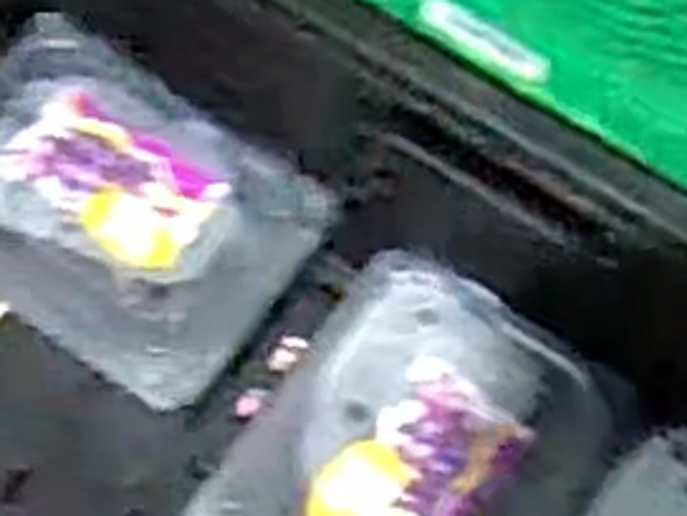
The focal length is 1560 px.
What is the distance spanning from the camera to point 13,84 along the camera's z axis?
86.3cm

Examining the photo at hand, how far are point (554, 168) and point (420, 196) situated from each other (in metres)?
0.173

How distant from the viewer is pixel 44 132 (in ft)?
2.781

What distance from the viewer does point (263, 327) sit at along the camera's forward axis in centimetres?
87.7

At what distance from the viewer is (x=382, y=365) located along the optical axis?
0.808m

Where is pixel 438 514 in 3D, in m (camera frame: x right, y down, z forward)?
(0.047, 0.127, 0.774)

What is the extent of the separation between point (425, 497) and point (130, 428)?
21.0cm

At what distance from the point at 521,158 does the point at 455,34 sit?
6.8cm

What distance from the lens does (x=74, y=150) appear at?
2.779ft

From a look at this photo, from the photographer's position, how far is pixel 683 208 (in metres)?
0.720

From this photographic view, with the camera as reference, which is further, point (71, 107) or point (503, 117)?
point (71, 107)

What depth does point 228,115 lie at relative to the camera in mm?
886

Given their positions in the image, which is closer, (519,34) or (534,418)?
(519,34)

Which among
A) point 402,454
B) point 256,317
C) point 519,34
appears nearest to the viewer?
point 519,34

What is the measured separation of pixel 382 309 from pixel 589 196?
137 mm

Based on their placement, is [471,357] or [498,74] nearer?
[498,74]

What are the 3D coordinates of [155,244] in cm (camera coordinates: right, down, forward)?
(-9.9, -0.8, 82.1)

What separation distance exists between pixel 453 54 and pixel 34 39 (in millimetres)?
266

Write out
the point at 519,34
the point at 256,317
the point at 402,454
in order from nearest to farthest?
1. the point at 519,34
2. the point at 402,454
3. the point at 256,317

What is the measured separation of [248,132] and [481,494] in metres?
0.245

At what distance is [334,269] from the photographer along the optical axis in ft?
3.012

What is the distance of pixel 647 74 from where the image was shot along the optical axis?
0.681 metres

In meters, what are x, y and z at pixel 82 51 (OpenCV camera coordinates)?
(-0.147, -0.116, 0.878)
